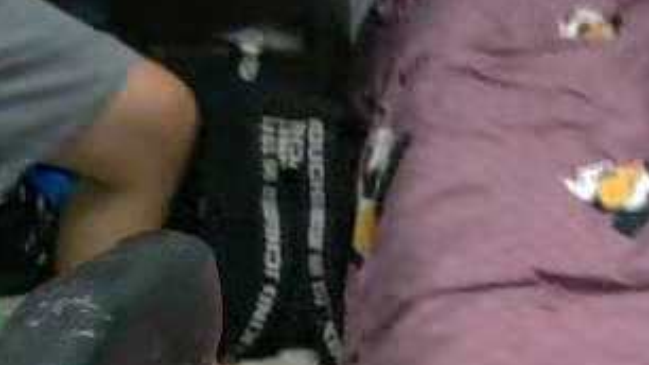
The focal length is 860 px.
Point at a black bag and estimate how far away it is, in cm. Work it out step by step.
Pixel: (270, 189)
Edges: (258, 47), (278, 352)
Size in the image = sqrt((278 - 258)^2 + (352 - 47)^2) = 306 px
True size ≈ 43.0 cm
Distance = focal length * true size / size in the image = 860 * 43.0 / 306 = 120.8 cm
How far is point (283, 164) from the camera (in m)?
1.204
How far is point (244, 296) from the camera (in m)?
1.200
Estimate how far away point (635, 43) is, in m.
1.154
